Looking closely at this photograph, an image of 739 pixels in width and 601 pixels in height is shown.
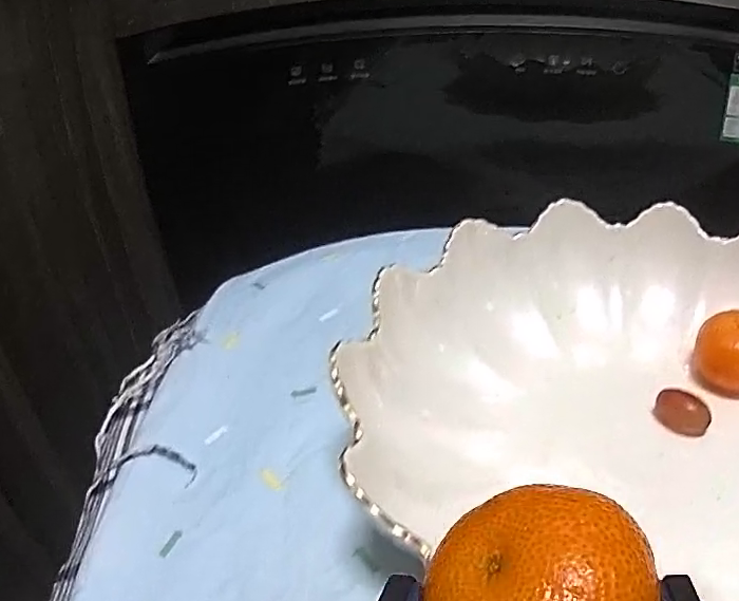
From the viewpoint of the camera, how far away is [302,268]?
46.2 centimetres

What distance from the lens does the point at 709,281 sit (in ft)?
1.101

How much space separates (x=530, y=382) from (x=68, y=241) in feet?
1.470

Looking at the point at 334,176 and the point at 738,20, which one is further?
the point at 334,176

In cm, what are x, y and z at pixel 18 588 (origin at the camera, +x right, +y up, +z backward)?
(-29.9, -20.5, -43.1)

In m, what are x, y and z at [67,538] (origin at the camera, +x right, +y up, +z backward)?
(-0.283, -0.191, -0.509)

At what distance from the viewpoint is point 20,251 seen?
48.7 centimetres

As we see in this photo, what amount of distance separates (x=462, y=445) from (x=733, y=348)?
0.146m

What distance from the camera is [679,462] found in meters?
0.267

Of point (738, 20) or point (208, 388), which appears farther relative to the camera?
point (738, 20)

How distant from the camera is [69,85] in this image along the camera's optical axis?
0.540m

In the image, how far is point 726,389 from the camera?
29.3cm

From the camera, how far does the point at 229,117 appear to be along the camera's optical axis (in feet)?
1.884

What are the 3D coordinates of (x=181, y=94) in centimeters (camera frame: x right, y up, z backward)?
(-18.1, 19.3, -56.5)

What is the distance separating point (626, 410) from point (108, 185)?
53.1 cm

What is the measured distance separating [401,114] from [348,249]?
152 mm

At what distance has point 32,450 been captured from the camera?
0.484m

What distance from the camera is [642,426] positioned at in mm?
290

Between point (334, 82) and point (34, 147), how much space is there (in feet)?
0.875

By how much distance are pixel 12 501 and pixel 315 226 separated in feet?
1.214

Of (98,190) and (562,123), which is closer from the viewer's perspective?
(562,123)

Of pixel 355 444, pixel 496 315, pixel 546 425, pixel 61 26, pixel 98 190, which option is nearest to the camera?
pixel 355 444

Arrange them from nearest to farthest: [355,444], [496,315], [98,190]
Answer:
1. [355,444]
2. [496,315]
3. [98,190]
